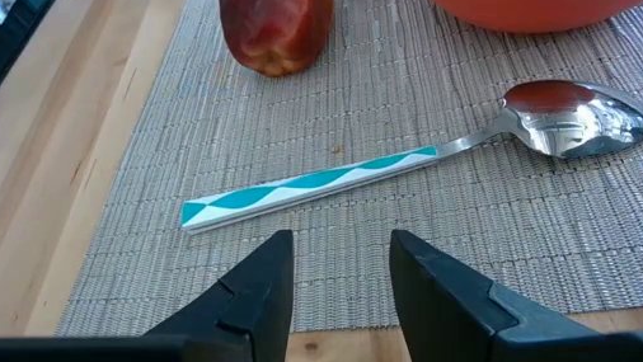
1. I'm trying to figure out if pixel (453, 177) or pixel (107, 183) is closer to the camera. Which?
pixel (453, 177)
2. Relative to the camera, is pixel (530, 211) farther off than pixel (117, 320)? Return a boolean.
false
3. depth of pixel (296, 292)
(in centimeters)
16.7 cm
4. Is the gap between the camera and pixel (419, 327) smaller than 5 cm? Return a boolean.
false
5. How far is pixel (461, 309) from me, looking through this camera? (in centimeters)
6.8 cm
